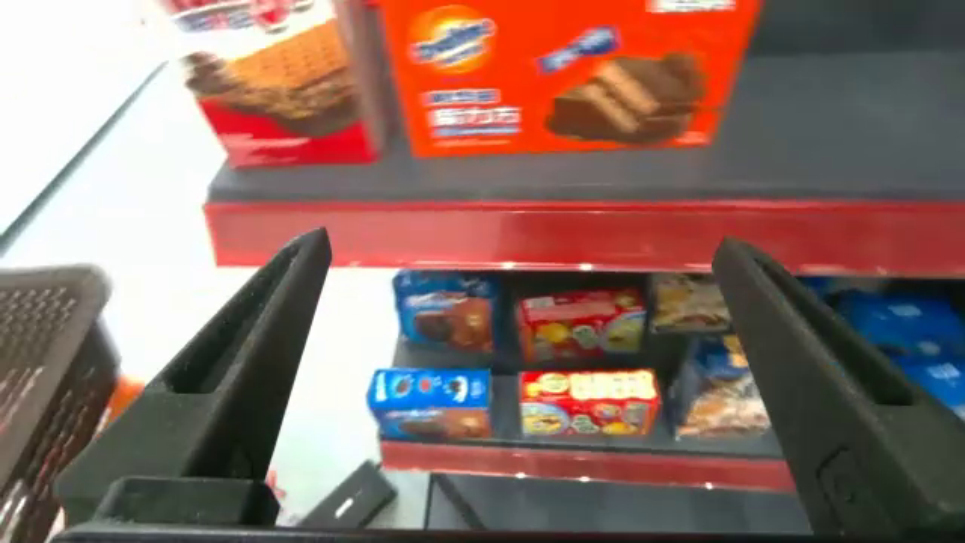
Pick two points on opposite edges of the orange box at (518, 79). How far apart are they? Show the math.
True size ~ 16.7 cm
Edges: (395, 79), (733, 79)
Apparent size = 733 - 395 = 338 px
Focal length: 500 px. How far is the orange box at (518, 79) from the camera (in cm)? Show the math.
Depth = focal length * true size / apparent size = 500 * 16.7 / 338 = 24.7 cm
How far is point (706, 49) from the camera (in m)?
0.232
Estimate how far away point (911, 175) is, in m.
0.257
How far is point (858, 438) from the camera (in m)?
0.075
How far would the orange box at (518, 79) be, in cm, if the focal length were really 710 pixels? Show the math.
Depth = focal length * true size / apparent size = 710 * 16.7 / 338 = 35.1 cm
